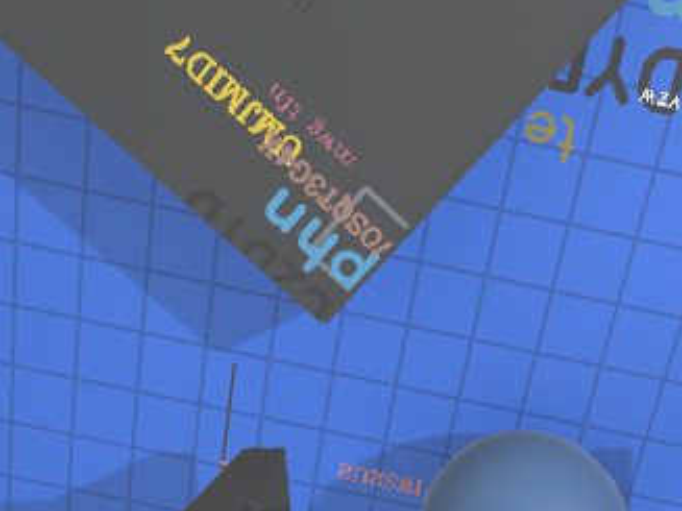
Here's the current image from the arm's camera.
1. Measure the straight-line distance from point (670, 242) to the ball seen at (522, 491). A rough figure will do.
roughly 6cm
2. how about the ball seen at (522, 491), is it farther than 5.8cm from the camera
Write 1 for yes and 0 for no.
1
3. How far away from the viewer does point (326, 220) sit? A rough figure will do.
roughly 11cm
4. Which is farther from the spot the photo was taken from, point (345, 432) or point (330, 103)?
point (345, 432)
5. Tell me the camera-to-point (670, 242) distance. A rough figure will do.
roughly 13cm
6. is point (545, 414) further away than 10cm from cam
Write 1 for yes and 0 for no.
1
